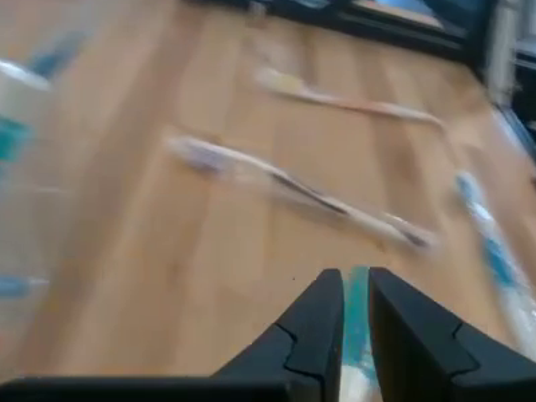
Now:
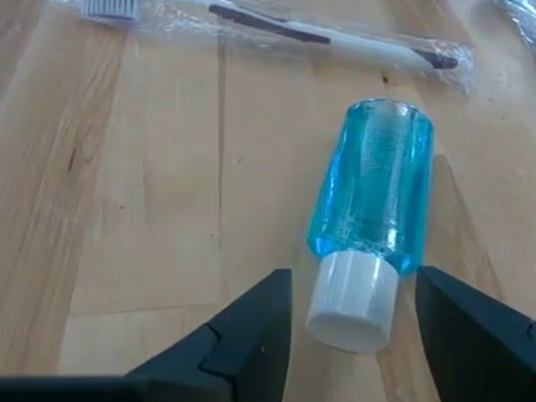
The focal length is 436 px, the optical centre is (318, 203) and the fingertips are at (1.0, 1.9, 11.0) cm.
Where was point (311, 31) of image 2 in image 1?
[337, 205]
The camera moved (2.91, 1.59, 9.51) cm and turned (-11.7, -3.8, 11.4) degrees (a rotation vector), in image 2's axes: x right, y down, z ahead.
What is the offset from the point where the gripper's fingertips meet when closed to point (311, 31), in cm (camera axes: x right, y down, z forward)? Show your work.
Match in image 1: (337, 205)
Lens distortion: small
Without the rotation = (337, 205) rotated by (11.7, 3.8, -11.4) degrees = (358, 108)
Disparity in y = 108 - 31 = 77 px
Pixels from centre = 108 - 203 = -95 px
Depth = (focal length · move down - pixels from centre · move ahead) / disparity = (436 · 1.59 - (-95) · 9.51) / 77 = (693.24 - (-903.45)) / 77 = 1596.69 / 77 = 20.7 cm
Right of the camera = (x - centre x) · depth / focal length = (311 - 318) · 20.7 / 436 = -0.3 cm
Down from the camera = (y - centre y) · depth / focal length = (31 - 203) · 20.7 / 436 = -8.2 cm
From the fingertips = (right, down, depth) - fingertips = (-0.3, -8.2, 20.7) - (1.0, 1.9, 11.0) = (-1.3, -10.1, 9.7) cm
Is that point where the fingertips would close? no
